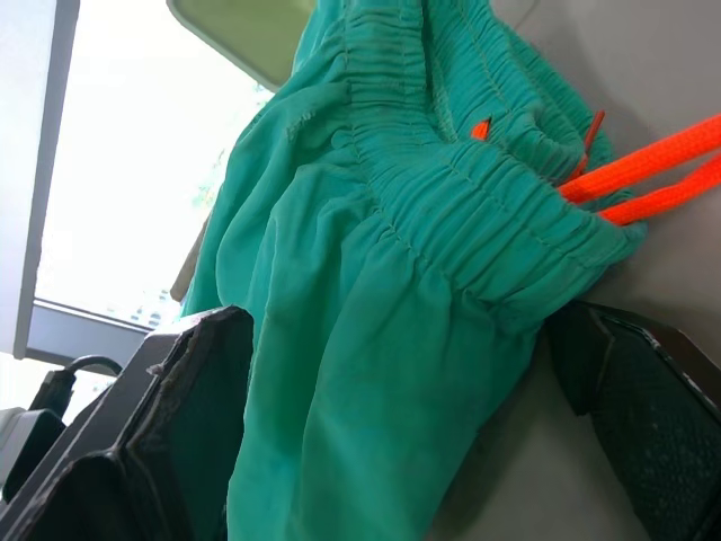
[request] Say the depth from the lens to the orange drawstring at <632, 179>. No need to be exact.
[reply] Maybe 8 centimetres.
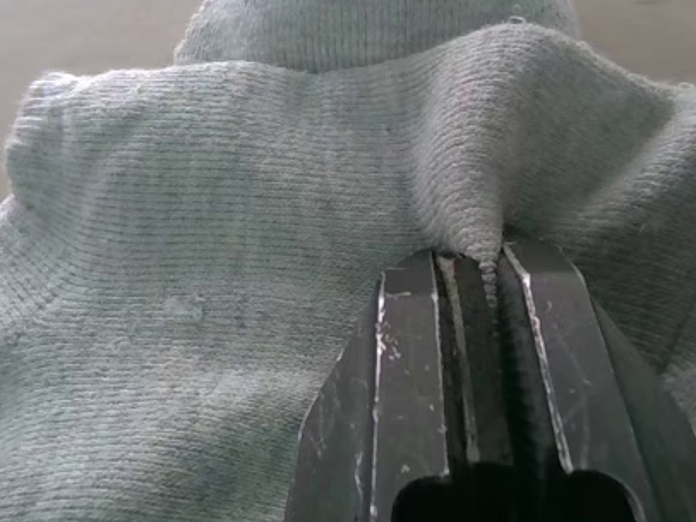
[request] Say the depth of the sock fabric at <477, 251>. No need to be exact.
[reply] Maybe 9 centimetres.
